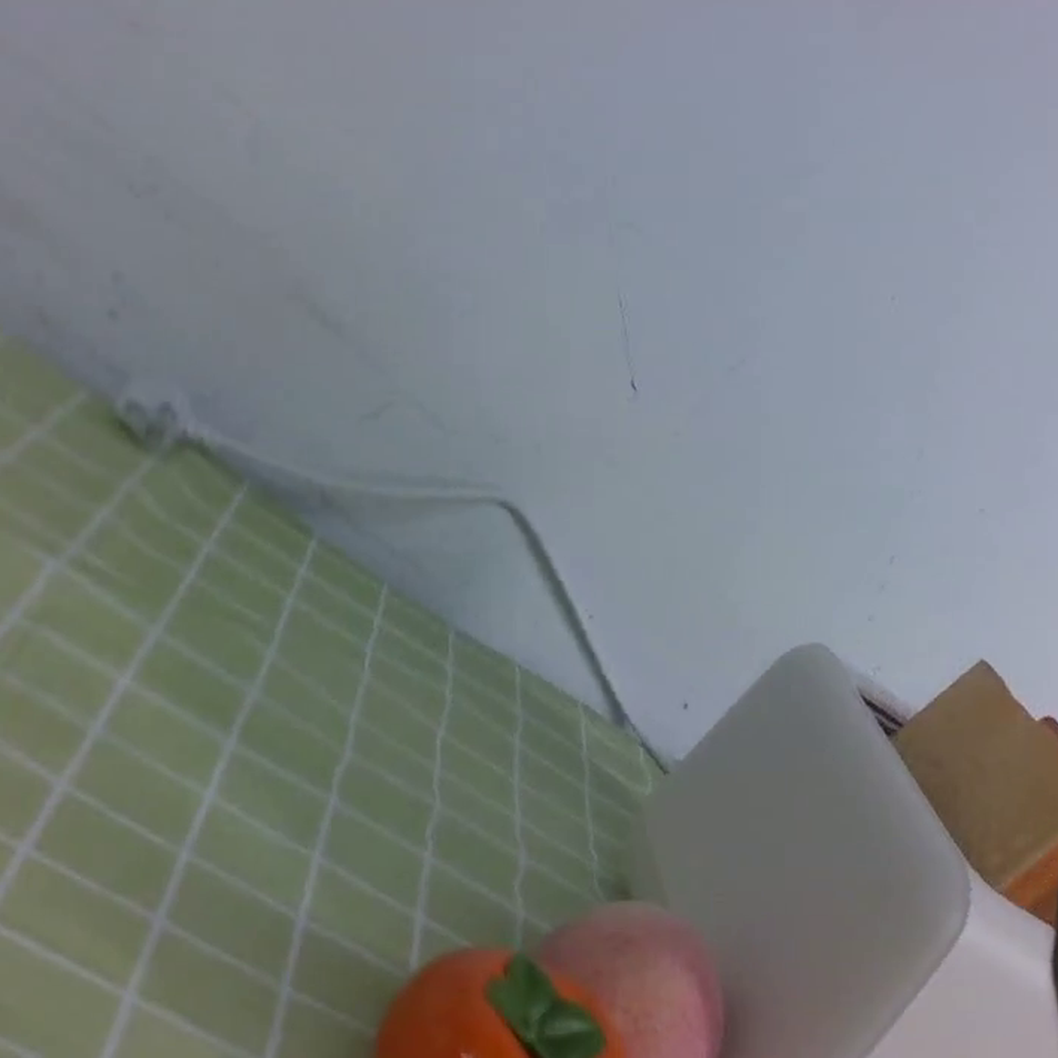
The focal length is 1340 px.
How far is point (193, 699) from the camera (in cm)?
55.5
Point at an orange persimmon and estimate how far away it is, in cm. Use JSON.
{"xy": [485, 1008], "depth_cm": 41.5}
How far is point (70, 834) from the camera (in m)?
0.445
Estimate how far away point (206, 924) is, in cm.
44.9
